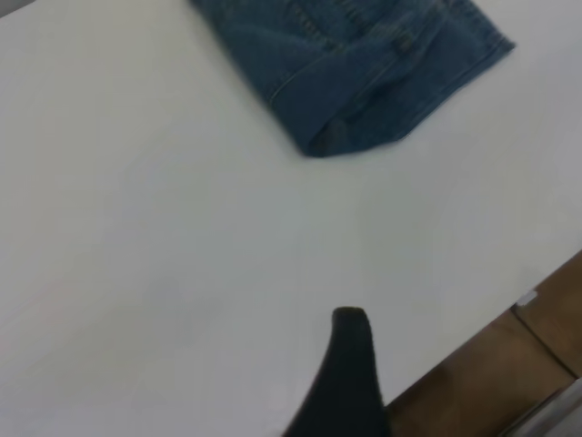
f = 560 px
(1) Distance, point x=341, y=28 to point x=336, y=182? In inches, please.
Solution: That's roughly 6.6 in.
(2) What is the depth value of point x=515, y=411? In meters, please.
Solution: The depth is 1.212 m.
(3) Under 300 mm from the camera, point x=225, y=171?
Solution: No.
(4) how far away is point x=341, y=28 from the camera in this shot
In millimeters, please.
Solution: About 593 mm.
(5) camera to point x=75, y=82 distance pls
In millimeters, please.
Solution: That's 599 mm.
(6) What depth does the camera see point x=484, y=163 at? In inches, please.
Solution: Its depth is about 22.6 in.
